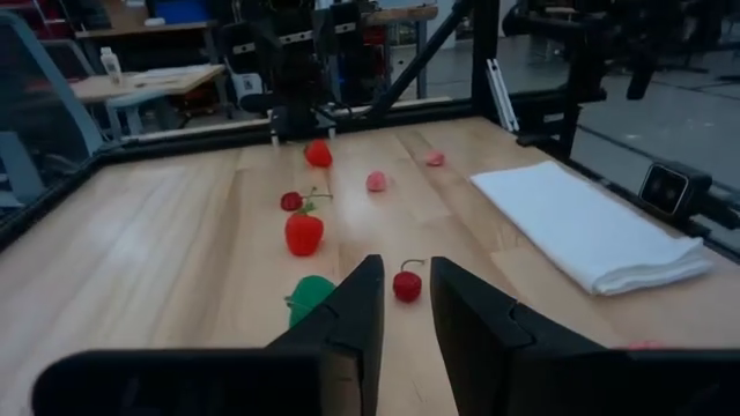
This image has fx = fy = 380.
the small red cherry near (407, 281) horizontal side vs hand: right
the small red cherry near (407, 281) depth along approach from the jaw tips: 0.179 m
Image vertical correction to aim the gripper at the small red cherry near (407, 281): down
